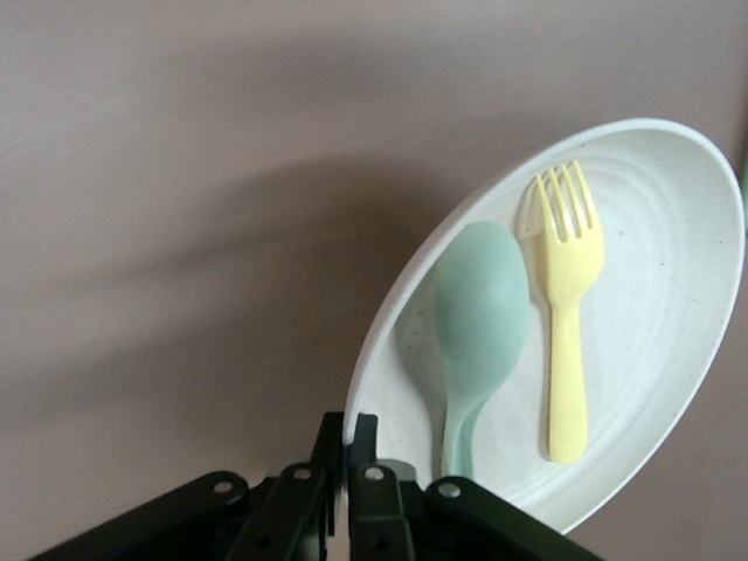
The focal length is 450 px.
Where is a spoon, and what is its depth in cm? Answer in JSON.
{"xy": [482, 292], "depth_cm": 15.3}
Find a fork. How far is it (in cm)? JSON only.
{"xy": [575, 244], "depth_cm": 16.6}
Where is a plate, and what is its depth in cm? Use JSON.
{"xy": [666, 192], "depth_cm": 17.4}
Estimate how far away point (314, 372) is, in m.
0.267
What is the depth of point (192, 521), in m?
0.100
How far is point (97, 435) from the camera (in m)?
0.238
